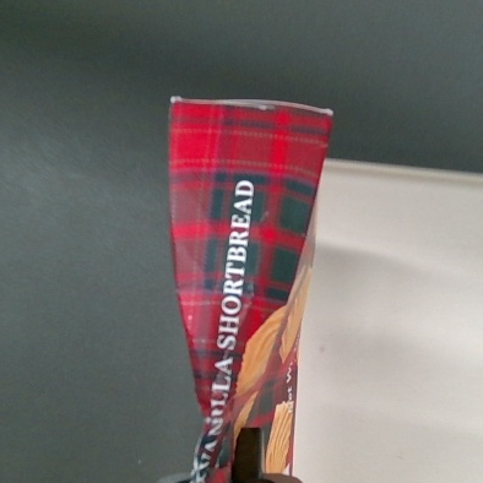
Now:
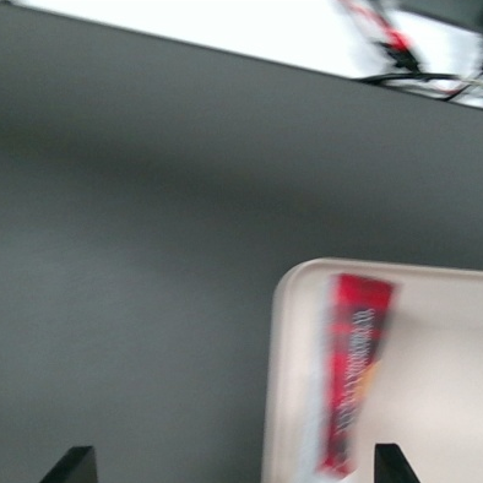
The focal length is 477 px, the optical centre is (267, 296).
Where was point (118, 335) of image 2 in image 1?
[32, 252]
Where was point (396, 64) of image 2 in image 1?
out of view
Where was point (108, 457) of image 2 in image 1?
[28, 394]
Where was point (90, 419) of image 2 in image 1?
[4, 351]
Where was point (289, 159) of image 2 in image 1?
[240, 30]
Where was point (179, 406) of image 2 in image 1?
[109, 336]
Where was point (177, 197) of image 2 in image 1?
[97, 80]
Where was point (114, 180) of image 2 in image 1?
[16, 56]
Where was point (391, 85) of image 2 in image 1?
out of view
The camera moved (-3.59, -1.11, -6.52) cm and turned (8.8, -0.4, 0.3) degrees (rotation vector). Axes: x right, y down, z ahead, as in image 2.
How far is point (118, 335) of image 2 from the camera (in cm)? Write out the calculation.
Same point in image 1: (32, 252)
Lens distortion: small
Without the rotation = (32, 252) rotated by (-8.8, 0.4, -0.3) degrees = (37, 327)
Disparity in x = 37 - 118 = -81 px
Pixels from centre = 37 - 267 = -230 px
Depth = (focal length * move right - pixels from centre * move ahead) / disparity = (477 * (-3.59) - (-230) * (-6.52)) / (-81) = (-1712.43 - 1499.6) / (-81) = -3212.03 / (-81) = 39.7 cm
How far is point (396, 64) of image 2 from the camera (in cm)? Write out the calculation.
Same point in image 1: out of view, so can't triangulate
Depth by eye ≈ 41.4 cm
